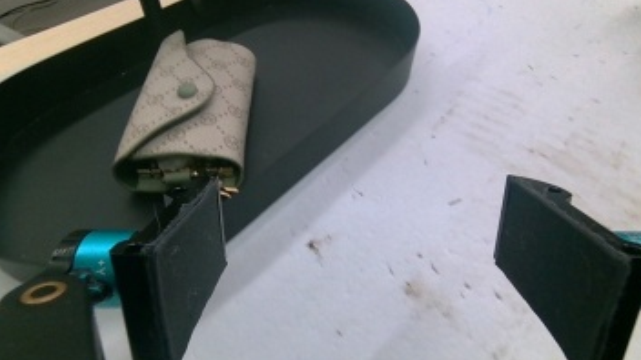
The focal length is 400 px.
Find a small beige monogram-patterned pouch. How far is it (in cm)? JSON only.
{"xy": [183, 144], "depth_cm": 19.0}
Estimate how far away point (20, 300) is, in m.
0.061
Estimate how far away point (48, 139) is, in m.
0.225
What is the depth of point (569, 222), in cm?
8.0
